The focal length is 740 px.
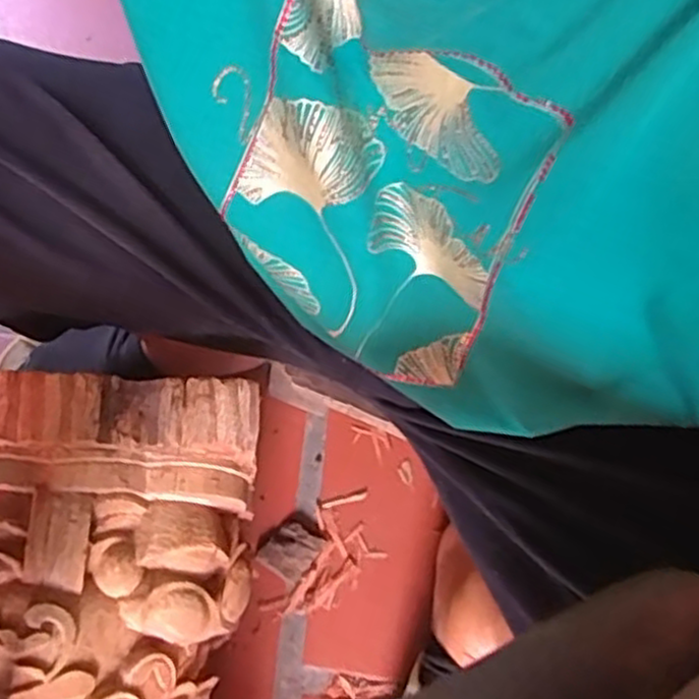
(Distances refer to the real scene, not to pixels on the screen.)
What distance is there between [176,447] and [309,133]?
0.214 metres

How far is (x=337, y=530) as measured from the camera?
1.991 feet

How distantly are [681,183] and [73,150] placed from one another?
281mm

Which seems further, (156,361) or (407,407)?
(156,361)

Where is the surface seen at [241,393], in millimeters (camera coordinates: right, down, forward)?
(-64, 24, 417)

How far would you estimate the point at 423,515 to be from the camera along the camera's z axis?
0.619 m

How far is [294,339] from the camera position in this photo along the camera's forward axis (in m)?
0.441

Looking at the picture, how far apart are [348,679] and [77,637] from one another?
0.256 m

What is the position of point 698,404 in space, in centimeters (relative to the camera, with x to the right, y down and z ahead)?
(12.1, 1.8, 28.3)

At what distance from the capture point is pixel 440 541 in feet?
1.985

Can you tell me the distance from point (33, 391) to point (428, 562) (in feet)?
1.136

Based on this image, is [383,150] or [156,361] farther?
[156,361]

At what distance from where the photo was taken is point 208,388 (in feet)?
1.359

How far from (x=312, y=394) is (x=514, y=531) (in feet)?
0.765

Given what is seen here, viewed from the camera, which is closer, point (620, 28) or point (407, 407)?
point (620, 28)

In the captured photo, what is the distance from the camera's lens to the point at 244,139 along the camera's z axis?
27.6cm

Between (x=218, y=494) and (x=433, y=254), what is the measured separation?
19.4cm

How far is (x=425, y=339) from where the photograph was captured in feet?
1.111

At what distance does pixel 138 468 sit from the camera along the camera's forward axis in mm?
404

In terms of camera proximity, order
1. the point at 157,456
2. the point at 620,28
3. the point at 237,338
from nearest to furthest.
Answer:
the point at 620,28, the point at 157,456, the point at 237,338

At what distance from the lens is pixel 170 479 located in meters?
0.405

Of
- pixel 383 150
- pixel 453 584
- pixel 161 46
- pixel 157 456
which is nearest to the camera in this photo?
pixel 161 46

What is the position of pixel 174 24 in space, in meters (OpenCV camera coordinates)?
(-0.061, -0.112, 0.242)
